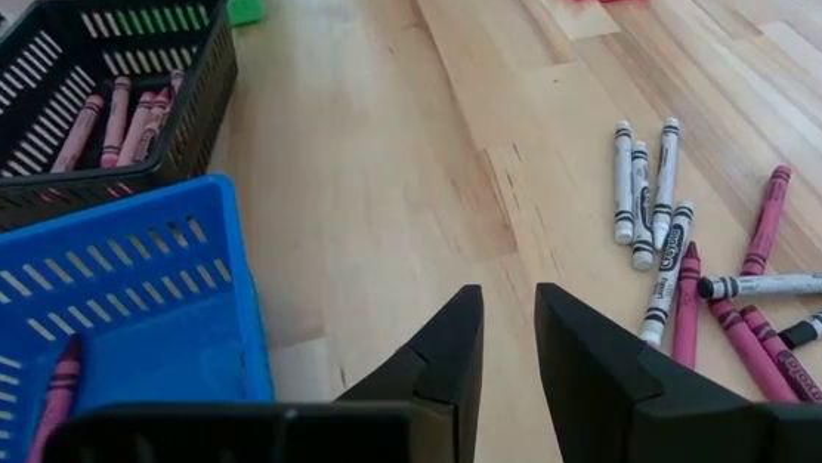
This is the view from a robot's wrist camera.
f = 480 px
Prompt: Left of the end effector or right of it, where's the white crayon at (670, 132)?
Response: Right

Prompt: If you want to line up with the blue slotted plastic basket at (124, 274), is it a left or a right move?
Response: Left

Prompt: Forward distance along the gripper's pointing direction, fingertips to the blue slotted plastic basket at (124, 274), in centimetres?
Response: 7.2 cm

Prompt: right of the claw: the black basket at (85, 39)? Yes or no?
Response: No

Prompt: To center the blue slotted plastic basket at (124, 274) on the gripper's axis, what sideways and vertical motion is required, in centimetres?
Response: Left: 14.6 cm, down: 3.1 cm

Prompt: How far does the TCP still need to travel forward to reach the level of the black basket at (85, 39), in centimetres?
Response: 21.3 cm

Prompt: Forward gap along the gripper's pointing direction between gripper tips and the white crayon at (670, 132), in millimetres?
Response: 174 mm

